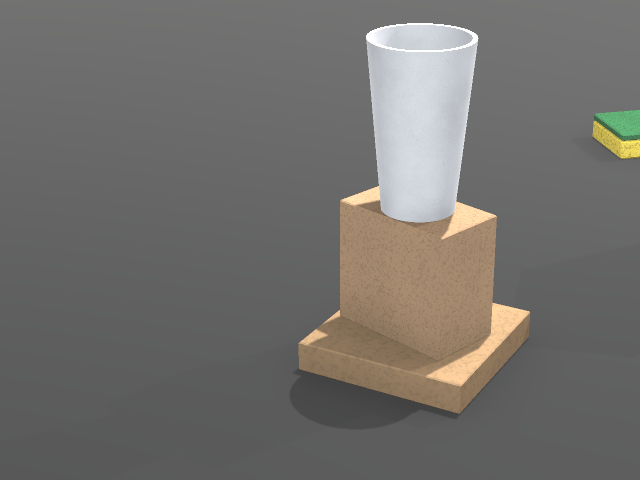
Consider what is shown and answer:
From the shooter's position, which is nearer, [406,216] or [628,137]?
[406,216]

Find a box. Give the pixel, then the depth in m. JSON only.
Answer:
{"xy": [417, 275], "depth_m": 0.788}

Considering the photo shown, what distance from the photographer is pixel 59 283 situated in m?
0.952

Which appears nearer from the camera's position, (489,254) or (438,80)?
(438,80)

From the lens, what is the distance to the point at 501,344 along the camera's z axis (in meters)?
0.821

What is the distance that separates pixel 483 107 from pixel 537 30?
0.328 meters

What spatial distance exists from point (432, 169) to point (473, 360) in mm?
123

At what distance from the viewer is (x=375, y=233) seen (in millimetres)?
805

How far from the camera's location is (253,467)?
72.8 centimetres

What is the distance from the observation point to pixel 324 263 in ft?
3.216

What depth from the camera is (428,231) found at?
0.773 metres

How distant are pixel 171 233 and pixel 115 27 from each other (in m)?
0.681

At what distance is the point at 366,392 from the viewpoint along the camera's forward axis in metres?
0.804

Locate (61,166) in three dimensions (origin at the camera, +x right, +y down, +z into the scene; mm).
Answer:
(-237, -67, 1179)

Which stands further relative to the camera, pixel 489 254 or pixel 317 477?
pixel 489 254

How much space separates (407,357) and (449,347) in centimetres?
2.7

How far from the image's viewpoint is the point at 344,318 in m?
0.852

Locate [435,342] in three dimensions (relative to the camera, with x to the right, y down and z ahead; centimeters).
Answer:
(7.1, 6.3, 79.4)
